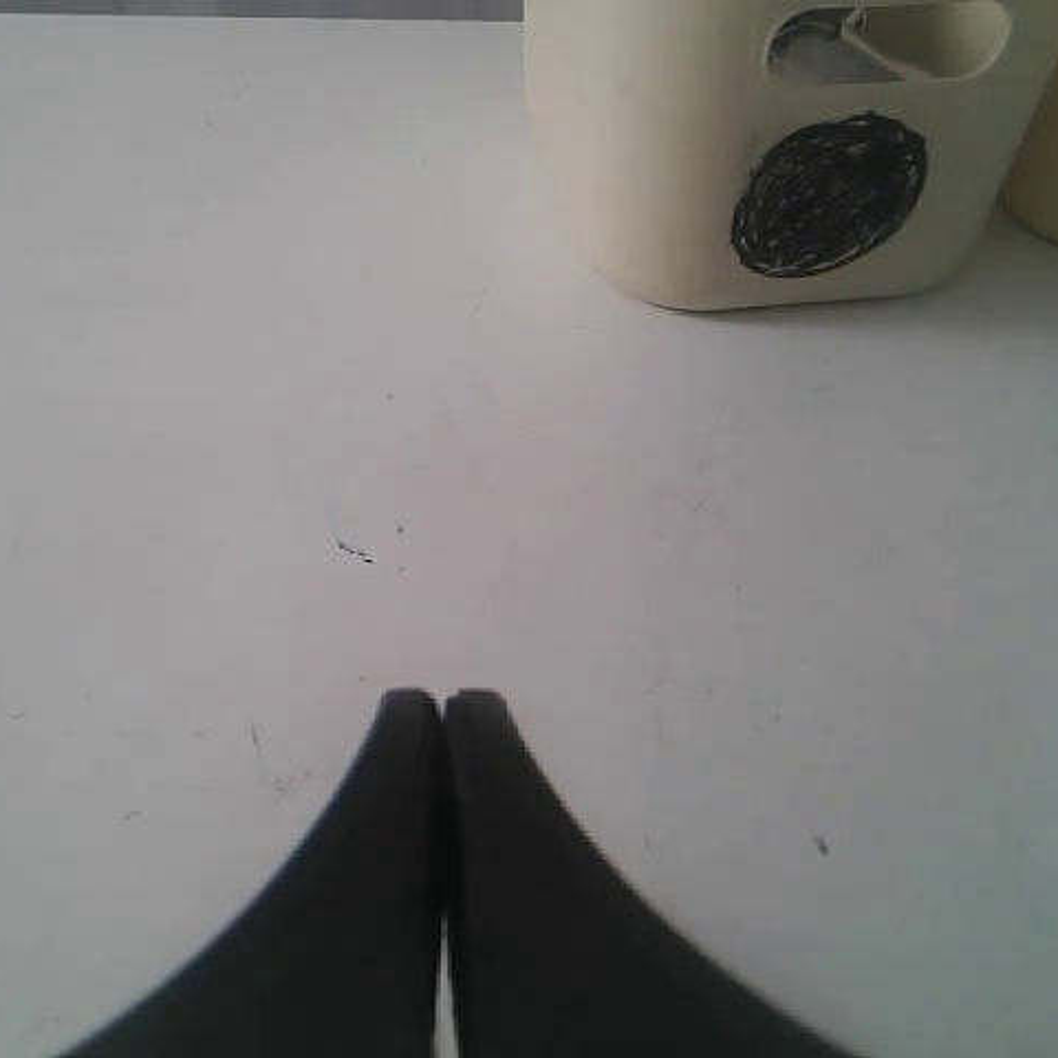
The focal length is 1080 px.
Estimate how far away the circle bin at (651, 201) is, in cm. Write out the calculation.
Real size ≈ 18.3 cm
Edge pixels: (545, 156), (1015, 156)
Size in the image = 1015 - 545 = 470 px
Distance from the camera = focal length * real size / size in the image = 1080 * 18.3 / 470 = 42.1 cm
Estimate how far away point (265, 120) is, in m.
0.575
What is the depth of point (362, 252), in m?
0.468
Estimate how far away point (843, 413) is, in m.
0.377
